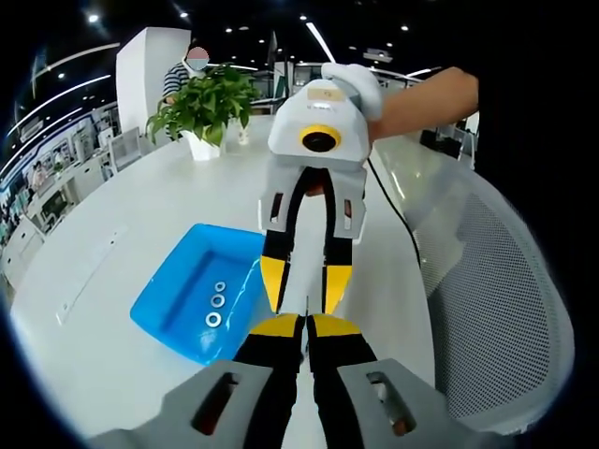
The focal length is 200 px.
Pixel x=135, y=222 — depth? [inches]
13.2 in
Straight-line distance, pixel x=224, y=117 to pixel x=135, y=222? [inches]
15.9 in
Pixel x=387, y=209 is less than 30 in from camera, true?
yep
